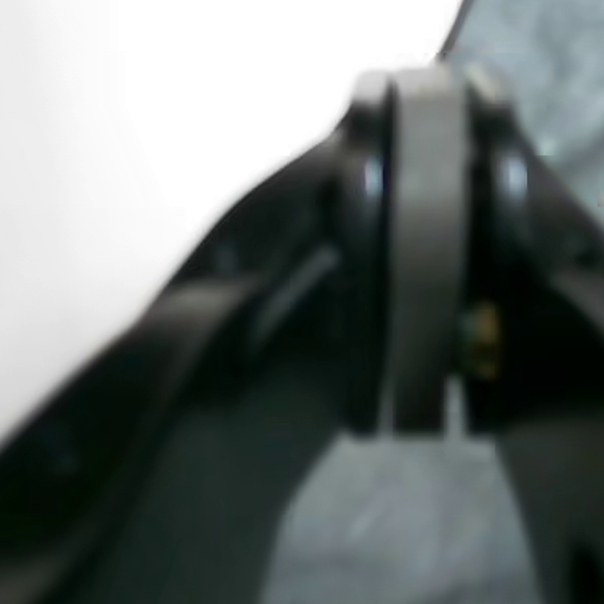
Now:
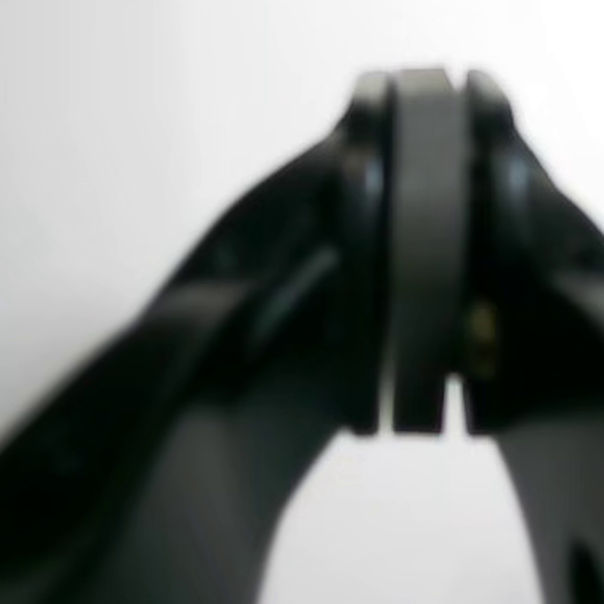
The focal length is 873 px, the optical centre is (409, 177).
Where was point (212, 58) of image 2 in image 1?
[94, 141]
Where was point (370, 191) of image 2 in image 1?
on the gripper
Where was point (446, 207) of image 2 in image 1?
moved
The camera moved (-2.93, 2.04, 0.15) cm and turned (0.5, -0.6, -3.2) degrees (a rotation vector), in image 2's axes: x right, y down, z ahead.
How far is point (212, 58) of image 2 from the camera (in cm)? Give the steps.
Same point in image 1: (94, 141)
Lens distortion: small
With the camera's turn undone = (94, 141) rotated by (-0.5, 0.6, 3.2) degrees = (107, 132)
Shift in x = 107 - 212 = -105 px
Pixels from centre = 107 - 409 = -302 px
Depth = (focal length × move right - pixels from centre × move ahead) / shift = (873 × (-2.93) - (-302) × 0.15) / (-105) = (-2557.89 - (-45.3)) / (-105) = -2512.59 / (-105) = 23.9 cm
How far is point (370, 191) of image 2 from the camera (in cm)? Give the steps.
Same point in image 1: it moves with the camera, so can't triangulate
Depth by eye ≈ 9.8 cm
